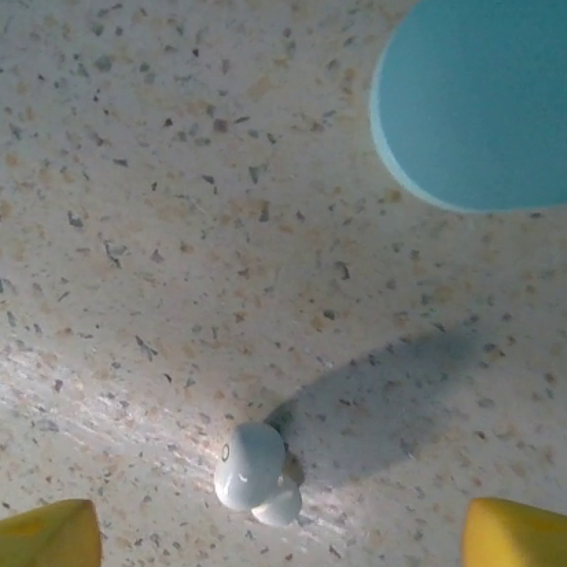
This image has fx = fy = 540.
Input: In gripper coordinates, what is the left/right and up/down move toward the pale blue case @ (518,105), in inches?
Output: Shift 1.5 in to the right and 2.6 in up.
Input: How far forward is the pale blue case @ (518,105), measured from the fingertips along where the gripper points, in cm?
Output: About 2.7 cm, forward only.
